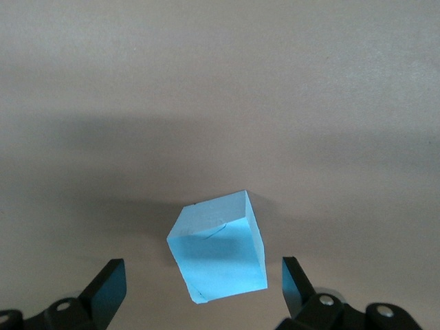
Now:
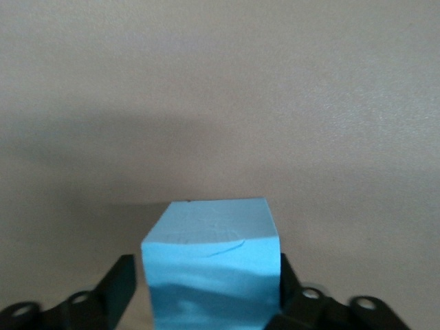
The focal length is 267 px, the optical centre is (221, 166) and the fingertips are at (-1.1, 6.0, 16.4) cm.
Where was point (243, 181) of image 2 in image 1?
[236, 178]
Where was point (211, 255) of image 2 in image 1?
[207, 237]
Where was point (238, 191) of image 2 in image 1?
[232, 188]
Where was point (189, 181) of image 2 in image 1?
[191, 184]
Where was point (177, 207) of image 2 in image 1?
[187, 210]
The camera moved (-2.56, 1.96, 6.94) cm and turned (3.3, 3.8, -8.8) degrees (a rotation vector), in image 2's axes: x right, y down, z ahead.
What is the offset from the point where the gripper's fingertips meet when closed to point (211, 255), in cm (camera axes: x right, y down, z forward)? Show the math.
In image 1: (207, 237)
Lens distortion: small
With the camera's turn undone = (207, 237) rotated by (-3.3, -3.8, 8.8) degrees = (177, 250)
Shift in x = 177 - 211 = -34 px
Pixels from centre = 177 - 221 = -44 px
Depth = (focal length · move right - pixels from centre · move ahead) / shift = (267 · (-2.56) - (-44) · 6.94) / (-34) = (-683.52 - (-305.36)) / (-34) = -378.16 / (-34) = 11.1 cm
Right of the camera = (x - centre x) · depth / focal length = (211 - 221) · 11.1 / 267 = -0.4 cm
Down from the camera = (y - centre y) · depth / focal length = (255 - 166) · 11.1 / 267 = 3.7 cm
Offset = (right, down, depth) - fingertips = (-0.4, 3.7, 11.1) - (-1.1, 6.0, 16.4) = (0.7, -2.3, -5.3) cm
Between the fingers? no
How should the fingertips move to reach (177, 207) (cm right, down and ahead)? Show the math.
In image 1: (187, 210)
Lens distortion: small
With the camera's turn undone = (187, 210) rotated by (-3.3, -3.8, 8.8) degrees = (161, 219)
Shift in x = 161 - 177 = -16 px
Pixels from centre = 161 - 221 = -60 px
Depth = (focal length · move right - pixels from centre · move ahead) / shift = (267 · (-2.56) - (-60) · 6.94) / (-16) = (-683.52 - (-416.4)) / (-16) = -267.12 / (-16) = 16.7 cm
Right of the camera = (x - centre x) · depth / focal length = (177 - 221) · 16.7 / 267 = -2.8 cm
Down from the camera = (y - centre y) · depth / focal length = (207 - 166) · 16.7 / 267 = 2.6 cm
Offset = (right, down, depth) - fingertips = (-2.8, 2.6, 16.7) - (-1.1, 6.0, 16.4) = (-1.7, -3.4, 0.3) cm
Between the fingers? no
